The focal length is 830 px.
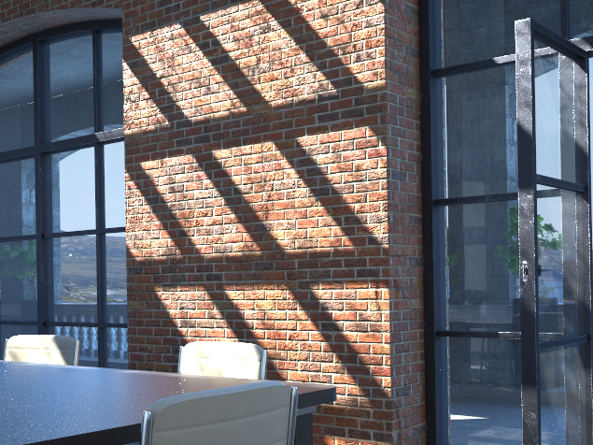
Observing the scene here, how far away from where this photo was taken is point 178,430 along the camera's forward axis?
196cm

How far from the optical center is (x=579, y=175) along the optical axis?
4.59m

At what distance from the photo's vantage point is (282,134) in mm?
5516

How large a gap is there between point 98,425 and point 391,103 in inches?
130

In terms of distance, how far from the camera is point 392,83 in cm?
508

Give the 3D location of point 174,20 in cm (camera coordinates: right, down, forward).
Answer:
(-89, -148, 623)

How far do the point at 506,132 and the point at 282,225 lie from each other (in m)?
1.55

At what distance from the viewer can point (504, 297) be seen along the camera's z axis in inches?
195

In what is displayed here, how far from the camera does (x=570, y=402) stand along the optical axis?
4346 millimetres

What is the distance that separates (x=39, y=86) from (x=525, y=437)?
5.90 metres

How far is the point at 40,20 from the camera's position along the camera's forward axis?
7.64 meters

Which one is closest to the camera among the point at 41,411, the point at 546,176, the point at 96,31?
the point at 41,411

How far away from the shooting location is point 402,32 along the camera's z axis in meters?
5.20

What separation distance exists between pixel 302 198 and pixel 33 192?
3.79 meters

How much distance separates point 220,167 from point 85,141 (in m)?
2.19

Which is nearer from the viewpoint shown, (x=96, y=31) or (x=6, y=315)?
(x=96, y=31)

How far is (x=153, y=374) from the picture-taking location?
3.54 meters

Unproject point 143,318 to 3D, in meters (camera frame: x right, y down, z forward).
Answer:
(-1.17, 0.73, 6.32)

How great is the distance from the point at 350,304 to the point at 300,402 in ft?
7.65

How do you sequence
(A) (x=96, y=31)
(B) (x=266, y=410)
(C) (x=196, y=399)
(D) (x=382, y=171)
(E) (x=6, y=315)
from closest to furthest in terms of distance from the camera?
(C) (x=196, y=399) < (B) (x=266, y=410) < (D) (x=382, y=171) < (A) (x=96, y=31) < (E) (x=6, y=315)

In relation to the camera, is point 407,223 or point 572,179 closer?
point 572,179

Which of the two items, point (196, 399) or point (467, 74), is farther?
point (467, 74)

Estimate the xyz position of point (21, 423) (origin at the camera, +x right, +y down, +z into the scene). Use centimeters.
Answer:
(-77, 56, 231)
